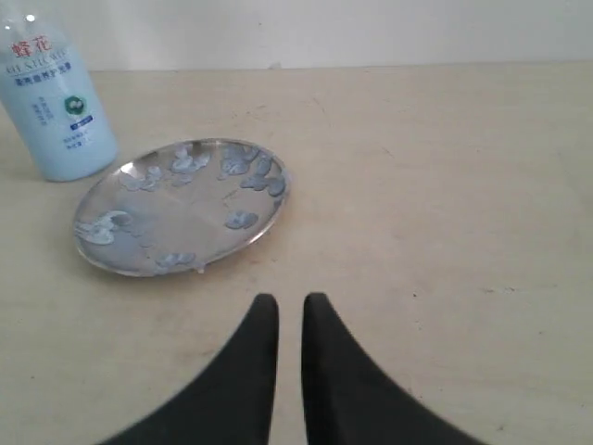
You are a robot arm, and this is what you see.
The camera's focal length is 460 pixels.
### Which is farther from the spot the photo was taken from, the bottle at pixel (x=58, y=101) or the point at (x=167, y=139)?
The point at (x=167, y=139) is further away.

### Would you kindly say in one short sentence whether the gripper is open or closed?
The gripper is slightly open, with a narrow gap between its fingers.

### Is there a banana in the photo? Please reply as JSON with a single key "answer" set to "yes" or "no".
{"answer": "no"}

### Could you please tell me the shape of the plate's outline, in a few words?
Round, seen as an oval

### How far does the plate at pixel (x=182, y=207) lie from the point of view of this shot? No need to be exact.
It's roughly 44 cm from the lens.

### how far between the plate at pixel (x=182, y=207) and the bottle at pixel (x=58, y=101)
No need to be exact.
That's roughly 17 cm.

